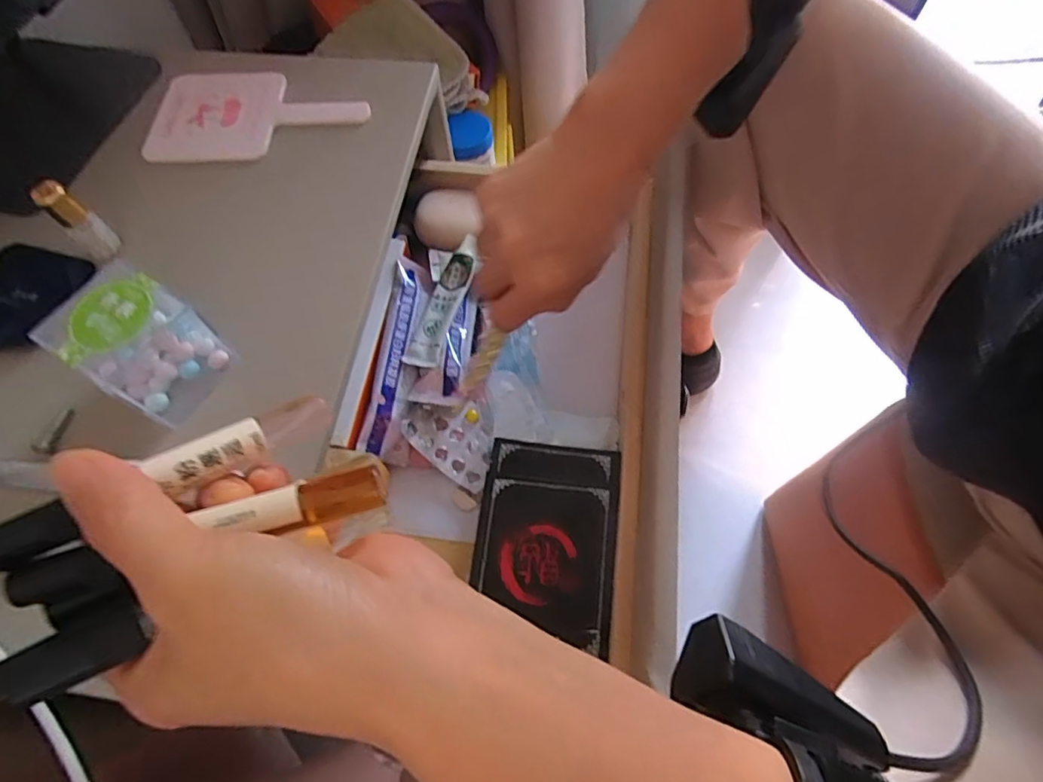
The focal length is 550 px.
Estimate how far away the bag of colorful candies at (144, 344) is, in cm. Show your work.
Opposite edges: (73, 295), (211, 392)
True size ≈ 8.9 cm
Size in the image = √((211 - 73)² + (392 - 295)²) = 169 px
Distance = focal length · true size / size in the image = 550 · 8.9 / 169 = 29.0 cm
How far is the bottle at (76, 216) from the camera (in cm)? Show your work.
Opposite edges: (39, 183), (115, 257)
True size ≈ 6.5 cm
Size in the image = √((115 - 39)² + (257 - 183)²) = 106 px
Distance = focal length · true size / size in the image = 550 · 6.5 / 106 = 33.7 cm
